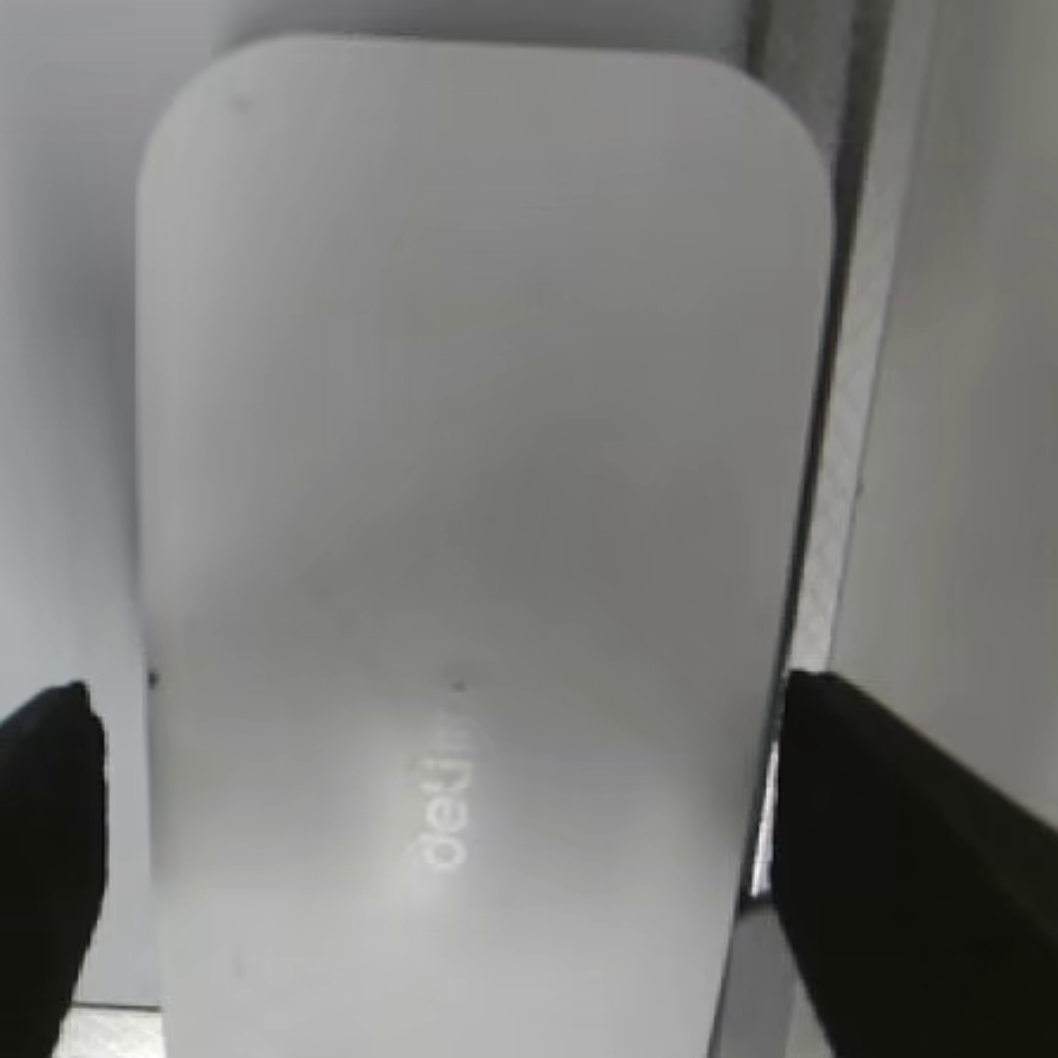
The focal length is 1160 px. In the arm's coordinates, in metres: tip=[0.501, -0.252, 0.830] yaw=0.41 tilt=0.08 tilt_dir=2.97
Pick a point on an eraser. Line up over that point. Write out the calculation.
Eraser: pixel (475, 537)
Where the gripper would land: (433, 760)
Gap right in the picture ≈ 0.004 m
Gap up in the picture ≈ 0.025 m
Picture right, in the arm's axes = (cos(yaw), sin(yaw)) = (cos(0.41), sin(0.41)) = (0.917, 0.399)
Picture up, in the arm's axes = (-sin(yaw), cos(yaw)) = (-0.399, 0.917)
Move = gap right × picture right + gap up × picture up = 0.004 × (0.917, 0.399) + 0.025 × (-0.399, 0.917) = (-0.006, 0.025) m
Target = tip + move = (0.501, -0.252) + (-0.006, 0.025) = (0.495, -0.227) m
Length of the move = √((-0.006)² + 0.025²) = 0.026 m
Lined up before moving (within 0.02 m)? 0.026 ≥ 0.02, so no
